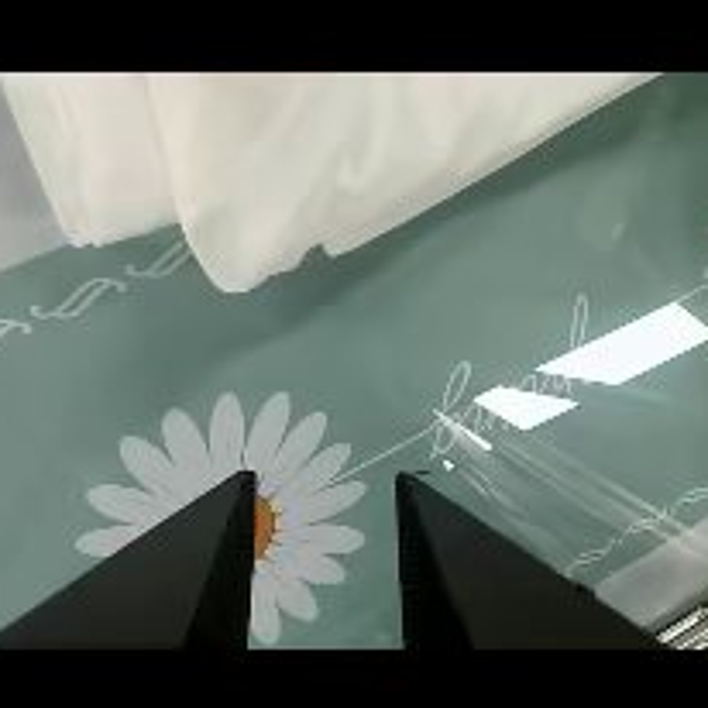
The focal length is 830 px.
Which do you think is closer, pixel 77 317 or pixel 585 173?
pixel 77 317

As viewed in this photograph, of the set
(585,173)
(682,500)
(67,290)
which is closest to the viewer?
(67,290)

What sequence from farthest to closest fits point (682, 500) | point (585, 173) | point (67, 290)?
point (682, 500), point (585, 173), point (67, 290)

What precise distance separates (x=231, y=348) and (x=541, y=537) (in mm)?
189

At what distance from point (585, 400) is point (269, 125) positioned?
0.197 m

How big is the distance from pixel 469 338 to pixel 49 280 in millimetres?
171

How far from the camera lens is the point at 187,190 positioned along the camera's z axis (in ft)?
0.946

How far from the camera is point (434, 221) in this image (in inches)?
13.10

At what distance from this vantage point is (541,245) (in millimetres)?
358

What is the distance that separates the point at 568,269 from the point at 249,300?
0.481ft

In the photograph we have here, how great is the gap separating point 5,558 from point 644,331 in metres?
0.294

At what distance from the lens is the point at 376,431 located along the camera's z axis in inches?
13.64

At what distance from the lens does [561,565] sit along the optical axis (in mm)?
414

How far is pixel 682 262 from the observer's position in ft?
1.288

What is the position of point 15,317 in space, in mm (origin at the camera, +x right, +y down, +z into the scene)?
(-114, -12, 276)

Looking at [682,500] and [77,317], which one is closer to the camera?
[77,317]

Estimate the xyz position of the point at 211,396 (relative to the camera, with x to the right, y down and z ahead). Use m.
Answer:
(-0.054, 0.016, 0.312)

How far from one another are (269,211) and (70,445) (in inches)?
4.37

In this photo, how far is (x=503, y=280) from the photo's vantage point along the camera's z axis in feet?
1.161

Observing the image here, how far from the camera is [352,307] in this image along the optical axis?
0.328 m

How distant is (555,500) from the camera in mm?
399

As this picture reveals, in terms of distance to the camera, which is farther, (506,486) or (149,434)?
(506,486)

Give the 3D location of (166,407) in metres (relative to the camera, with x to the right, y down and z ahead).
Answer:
(-0.070, 0.020, 0.306)
